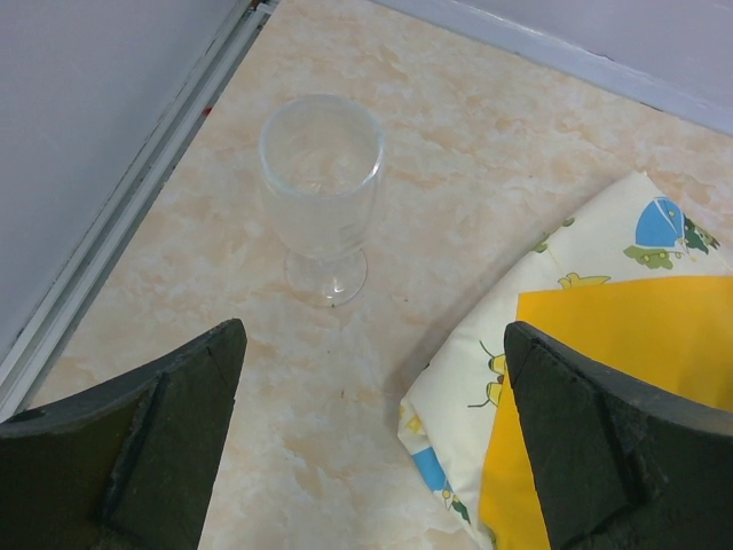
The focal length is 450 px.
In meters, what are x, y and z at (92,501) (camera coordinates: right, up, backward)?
(-0.045, -0.036, -0.071)

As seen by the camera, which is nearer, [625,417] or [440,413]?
[625,417]

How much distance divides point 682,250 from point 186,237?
0.405 meters

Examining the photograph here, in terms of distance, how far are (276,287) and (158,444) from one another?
27.8cm

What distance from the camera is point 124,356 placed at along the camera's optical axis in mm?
340

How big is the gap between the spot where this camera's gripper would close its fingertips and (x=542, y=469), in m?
0.063

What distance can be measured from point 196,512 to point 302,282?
10.42 inches

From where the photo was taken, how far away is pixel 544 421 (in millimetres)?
115

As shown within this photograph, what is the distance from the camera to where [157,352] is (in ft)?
1.127

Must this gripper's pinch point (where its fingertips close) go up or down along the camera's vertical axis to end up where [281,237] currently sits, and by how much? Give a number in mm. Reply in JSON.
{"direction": "up", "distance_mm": 40}

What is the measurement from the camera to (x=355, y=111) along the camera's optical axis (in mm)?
216

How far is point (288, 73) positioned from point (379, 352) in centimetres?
28.3

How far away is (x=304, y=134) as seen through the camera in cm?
22.5

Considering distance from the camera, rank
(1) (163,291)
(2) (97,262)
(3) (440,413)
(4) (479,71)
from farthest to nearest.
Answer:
(4) (479,71) > (2) (97,262) > (1) (163,291) > (3) (440,413)

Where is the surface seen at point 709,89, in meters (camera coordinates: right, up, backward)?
(0.347, 0.191, -0.455)

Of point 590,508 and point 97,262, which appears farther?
point 97,262

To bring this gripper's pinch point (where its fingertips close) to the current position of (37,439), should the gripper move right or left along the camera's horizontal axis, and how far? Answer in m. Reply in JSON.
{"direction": "left", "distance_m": 0.046}

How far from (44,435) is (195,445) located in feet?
0.176

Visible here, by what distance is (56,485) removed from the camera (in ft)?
0.208

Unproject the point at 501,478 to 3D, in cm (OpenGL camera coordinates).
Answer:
(8.9, -14.0, -30.7)

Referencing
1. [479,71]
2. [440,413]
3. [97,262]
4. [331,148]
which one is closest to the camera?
[331,148]

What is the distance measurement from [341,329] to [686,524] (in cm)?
30.5

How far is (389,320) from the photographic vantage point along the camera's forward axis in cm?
36.7

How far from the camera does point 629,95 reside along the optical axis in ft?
1.532

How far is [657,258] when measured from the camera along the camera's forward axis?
1.148 feet

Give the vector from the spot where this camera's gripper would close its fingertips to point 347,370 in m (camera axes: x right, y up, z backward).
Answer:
(-0.020, -0.055, -0.202)

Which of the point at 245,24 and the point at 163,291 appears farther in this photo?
the point at 245,24
